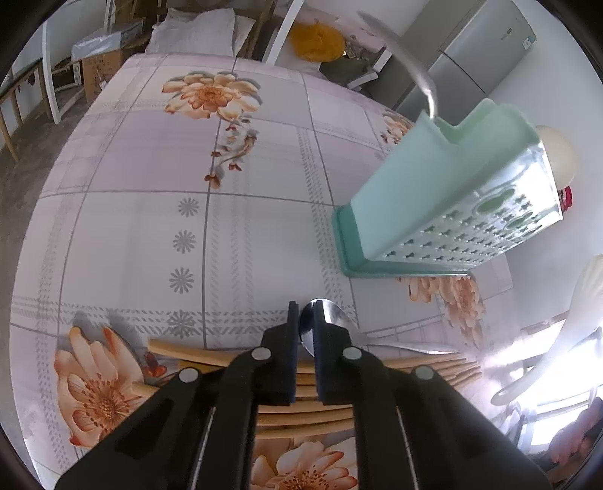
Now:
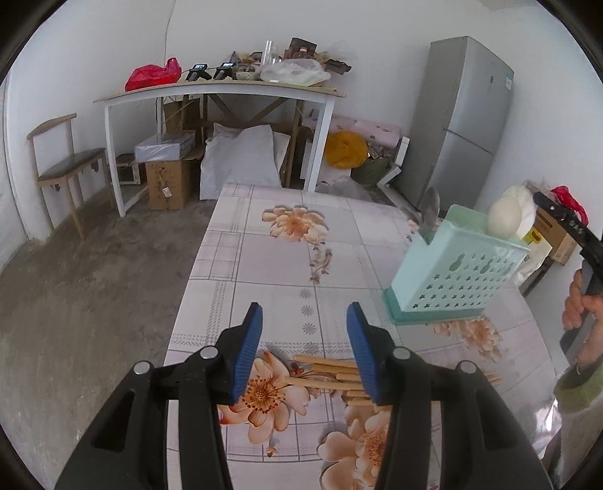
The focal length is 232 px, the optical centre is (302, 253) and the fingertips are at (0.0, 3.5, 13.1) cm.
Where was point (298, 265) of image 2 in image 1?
[193, 156]
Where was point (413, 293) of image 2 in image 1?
[394, 233]
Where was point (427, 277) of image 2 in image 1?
[431, 212]
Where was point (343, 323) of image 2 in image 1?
[249, 269]
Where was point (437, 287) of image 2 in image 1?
[441, 232]
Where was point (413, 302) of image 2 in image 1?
[391, 247]
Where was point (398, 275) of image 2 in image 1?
[367, 191]
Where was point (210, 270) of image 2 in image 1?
[63, 177]
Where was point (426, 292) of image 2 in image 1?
[420, 236]
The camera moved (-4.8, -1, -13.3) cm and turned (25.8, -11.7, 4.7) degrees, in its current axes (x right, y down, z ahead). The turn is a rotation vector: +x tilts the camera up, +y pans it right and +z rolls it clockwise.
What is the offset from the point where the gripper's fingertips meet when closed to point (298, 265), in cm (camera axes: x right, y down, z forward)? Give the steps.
In image 1: (193, 156)
Lens distortion: too large to triangulate
Depth ≈ 31.5 cm
Right of the camera = (x − centre x) × depth ÷ focal length = (298 − 302) × 31.5 ÷ 232 = -0.5 cm
Down from the camera = (y − centre y) × depth ÷ focal length = (265 − 253) × 31.5 ÷ 232 = 1.6 cm
From the fingertips = (right, down, depth) − fingertips = (-0.5, 1.6, 31.5) − (0.0, 3.5, 13.1) = (-0.5, -1.9, 18.4) cm
Between the fingers? no
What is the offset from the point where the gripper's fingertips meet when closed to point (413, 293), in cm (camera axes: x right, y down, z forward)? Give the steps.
In image 1: (394, 233)
Lens distortion: too large to triangulate
Depth ≈ 23.3 cm
Right of the camera ≈ 12.3 cm
Down from the camera ≈ 4.4 cm
From the fingertips = (right, down, depth) − fingertips = (12.3, 4.4, 23.3) − (0.0, 3.5, 13.1) = (12.3, 0.9, 10.2) cm
Between the fingers? no
